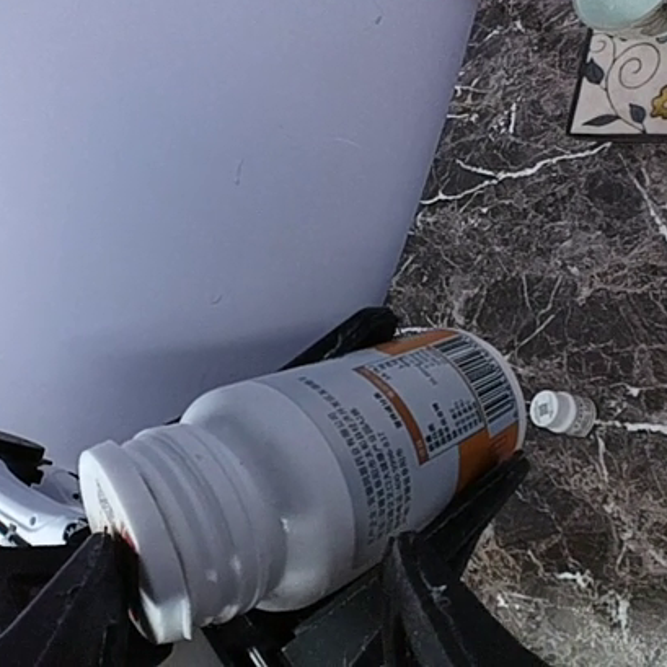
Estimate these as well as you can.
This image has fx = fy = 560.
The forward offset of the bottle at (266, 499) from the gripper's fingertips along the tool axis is 6 millimeters.
